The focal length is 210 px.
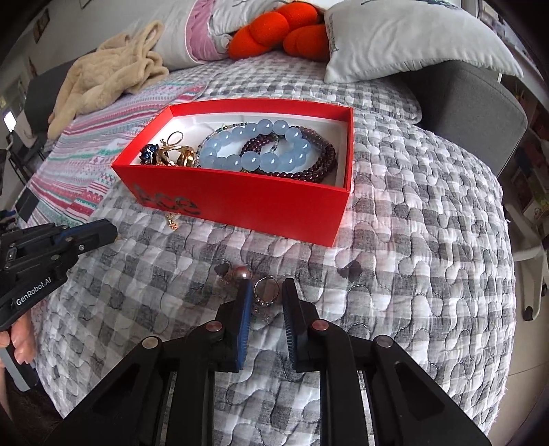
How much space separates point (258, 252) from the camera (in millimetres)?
144

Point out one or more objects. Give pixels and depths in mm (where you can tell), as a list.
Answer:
- fluffy beige garment [106, 79]
- matt red cardboard box [260, 202]: 121 mm

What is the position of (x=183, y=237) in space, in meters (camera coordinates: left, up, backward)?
(0.067, -0.004, -0.157)

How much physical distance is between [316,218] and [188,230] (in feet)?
0.334

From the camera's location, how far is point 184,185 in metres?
0.128

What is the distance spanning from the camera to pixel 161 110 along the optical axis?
38.9 centimetres

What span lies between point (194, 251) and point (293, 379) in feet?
0.363

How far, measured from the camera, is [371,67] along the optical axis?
249 mm

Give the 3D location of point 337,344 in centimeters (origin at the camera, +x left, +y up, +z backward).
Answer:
(-2.4, -3.9, -6.3)

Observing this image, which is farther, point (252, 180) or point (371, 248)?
point (371, 248)

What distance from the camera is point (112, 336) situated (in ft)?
0.372

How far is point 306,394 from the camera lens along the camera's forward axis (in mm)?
91

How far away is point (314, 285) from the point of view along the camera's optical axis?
126 mm

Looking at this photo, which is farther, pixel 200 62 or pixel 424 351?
pixel 200 62

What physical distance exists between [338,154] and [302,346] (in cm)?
11.3

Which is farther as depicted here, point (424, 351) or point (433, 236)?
point (433, 236)

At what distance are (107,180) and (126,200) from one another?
16.7cm

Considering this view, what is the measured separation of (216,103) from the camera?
6.45 inches
